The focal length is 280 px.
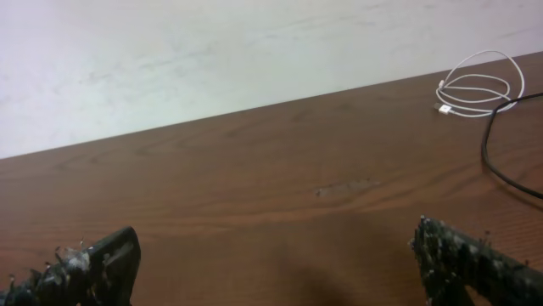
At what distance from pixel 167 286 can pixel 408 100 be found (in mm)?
478

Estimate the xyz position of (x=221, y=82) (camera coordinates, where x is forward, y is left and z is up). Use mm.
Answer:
(598, 102, 151)

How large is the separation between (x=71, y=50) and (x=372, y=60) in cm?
62.6

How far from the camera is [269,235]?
311mm

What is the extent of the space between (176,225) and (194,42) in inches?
14.78

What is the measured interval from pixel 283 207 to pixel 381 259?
4.96 inches

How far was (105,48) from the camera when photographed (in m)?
0.567

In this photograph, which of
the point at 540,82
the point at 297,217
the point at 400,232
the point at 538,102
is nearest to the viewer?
the point at 400,232

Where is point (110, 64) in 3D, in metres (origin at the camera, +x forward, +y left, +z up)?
(0.584, 0.338, 0.187)

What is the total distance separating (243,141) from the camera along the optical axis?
507 mm

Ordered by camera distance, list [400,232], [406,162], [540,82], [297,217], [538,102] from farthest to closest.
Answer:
[540,82] → [538,102] → [406,162] → [297,217] → [400,232]

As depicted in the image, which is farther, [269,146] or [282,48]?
[282,48]

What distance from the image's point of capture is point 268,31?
1.772 ft

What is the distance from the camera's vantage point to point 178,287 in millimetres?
281

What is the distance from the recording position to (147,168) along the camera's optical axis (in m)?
0.500

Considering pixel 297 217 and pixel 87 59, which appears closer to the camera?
pixel 297 217

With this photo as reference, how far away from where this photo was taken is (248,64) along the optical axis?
22.67 inches

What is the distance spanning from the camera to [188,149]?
1.733 ft

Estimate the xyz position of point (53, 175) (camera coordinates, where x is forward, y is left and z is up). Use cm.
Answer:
(56.4, 44.7, -4.9)

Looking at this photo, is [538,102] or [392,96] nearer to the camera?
[538,102]

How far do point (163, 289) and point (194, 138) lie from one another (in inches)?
12.97

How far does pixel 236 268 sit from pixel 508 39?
25.85 inches

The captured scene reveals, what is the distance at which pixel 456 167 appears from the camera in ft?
1.092
